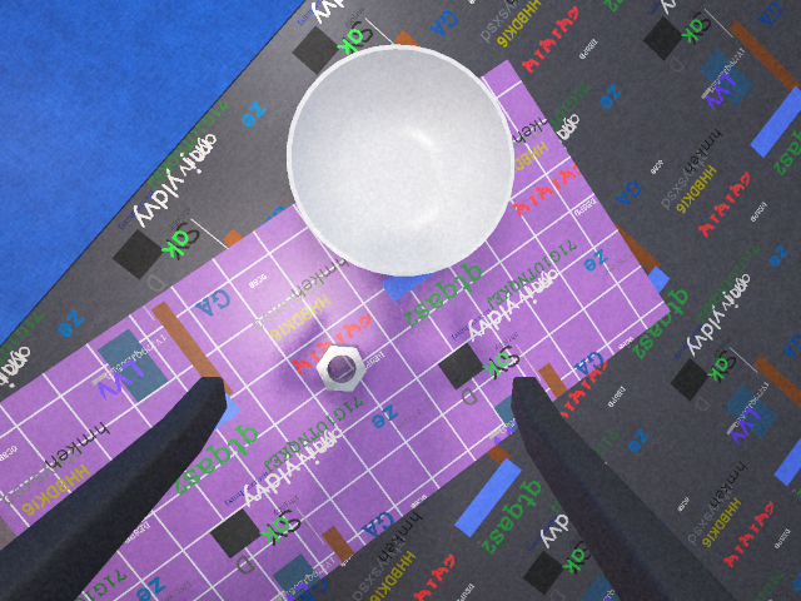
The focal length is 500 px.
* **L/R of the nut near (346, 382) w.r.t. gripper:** Left
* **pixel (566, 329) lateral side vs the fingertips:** Right
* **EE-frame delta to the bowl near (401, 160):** 0.8 cm to the right, 3.6 cm up, 27.3 cm forward
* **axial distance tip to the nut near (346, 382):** 19.9 cm
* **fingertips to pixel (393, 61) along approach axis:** 25.9 cm
